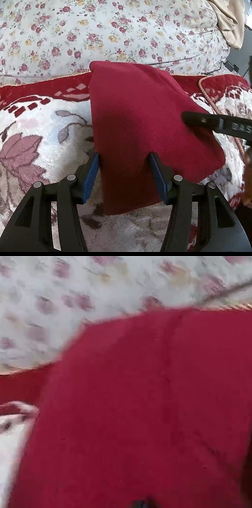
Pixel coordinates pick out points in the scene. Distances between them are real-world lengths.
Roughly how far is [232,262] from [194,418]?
0.225m

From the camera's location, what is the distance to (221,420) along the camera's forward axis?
0.135 metres

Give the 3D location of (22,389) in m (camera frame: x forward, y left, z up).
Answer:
(0.419, 0.154, -0.007)

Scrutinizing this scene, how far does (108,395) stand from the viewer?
0.174m

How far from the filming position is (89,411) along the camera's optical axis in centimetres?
17.5

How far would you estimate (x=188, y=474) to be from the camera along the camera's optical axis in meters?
0.122

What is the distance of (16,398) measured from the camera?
1.328 ft

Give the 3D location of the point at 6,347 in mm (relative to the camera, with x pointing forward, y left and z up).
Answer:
(475, 206, 64)

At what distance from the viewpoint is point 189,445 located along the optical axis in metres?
0.131

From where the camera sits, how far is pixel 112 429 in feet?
0.518

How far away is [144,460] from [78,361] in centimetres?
10.0

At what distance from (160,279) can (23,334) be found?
235 millimetres

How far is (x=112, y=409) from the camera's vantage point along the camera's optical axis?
0.165 meters

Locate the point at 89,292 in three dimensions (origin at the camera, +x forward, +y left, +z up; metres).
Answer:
(0.374, 0.051, 0.117)

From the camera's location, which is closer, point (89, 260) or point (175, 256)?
point (175, 256)

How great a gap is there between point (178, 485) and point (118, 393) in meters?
0.068

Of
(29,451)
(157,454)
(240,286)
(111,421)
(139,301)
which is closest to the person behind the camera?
(157,454)

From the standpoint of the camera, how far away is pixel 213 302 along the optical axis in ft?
1.047

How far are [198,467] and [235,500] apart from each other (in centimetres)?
2.3

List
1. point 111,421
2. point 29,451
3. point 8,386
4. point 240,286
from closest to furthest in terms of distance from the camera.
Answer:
point 111,421
point 29,451
point 240,286
point 8,386

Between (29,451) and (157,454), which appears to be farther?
(29,451)

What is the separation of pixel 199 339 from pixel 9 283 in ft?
1.195
